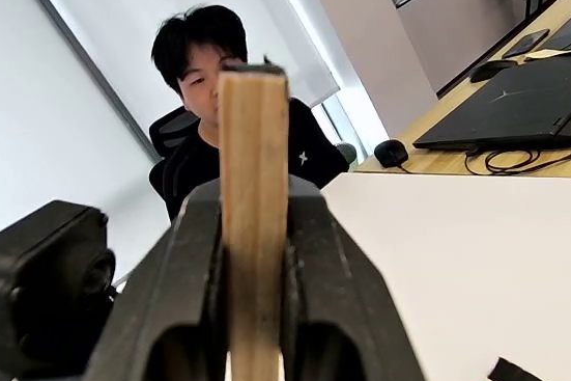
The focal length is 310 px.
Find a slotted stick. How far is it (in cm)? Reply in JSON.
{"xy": [253, 110], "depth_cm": 6.3}
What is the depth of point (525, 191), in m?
0.397
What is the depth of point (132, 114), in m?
1.493
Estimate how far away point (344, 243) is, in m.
0.071
